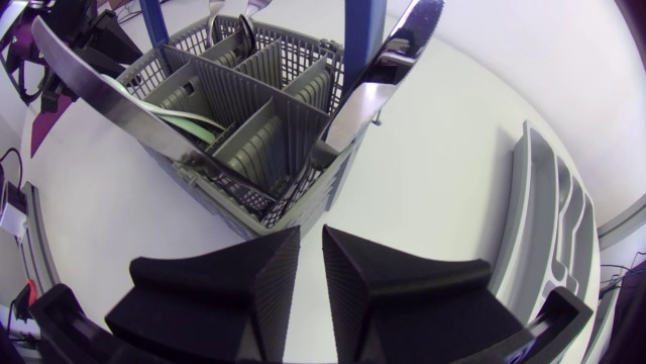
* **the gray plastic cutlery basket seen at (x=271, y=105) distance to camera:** 15.0 centimeters
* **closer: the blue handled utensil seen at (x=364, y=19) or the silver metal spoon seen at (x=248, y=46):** the blue handled utensil
